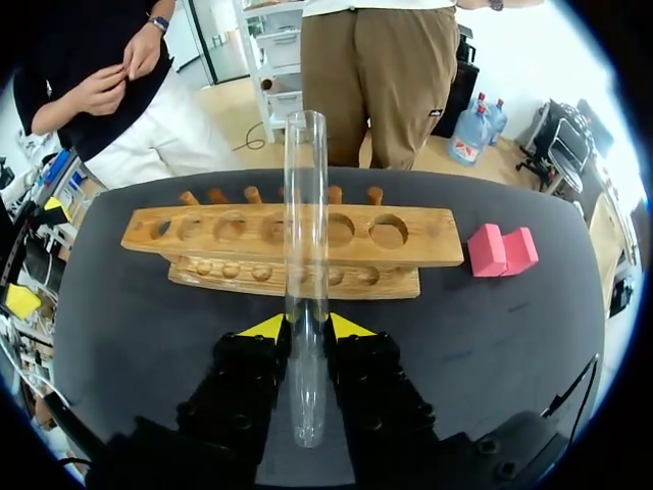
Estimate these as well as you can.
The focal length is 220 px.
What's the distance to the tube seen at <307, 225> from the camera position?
3.9 in
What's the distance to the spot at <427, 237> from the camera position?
4.1 in
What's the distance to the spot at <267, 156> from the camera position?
55.3 in
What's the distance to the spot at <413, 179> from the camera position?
9.3 in
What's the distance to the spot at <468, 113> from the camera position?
38.6 in
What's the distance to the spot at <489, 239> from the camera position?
6.0 in
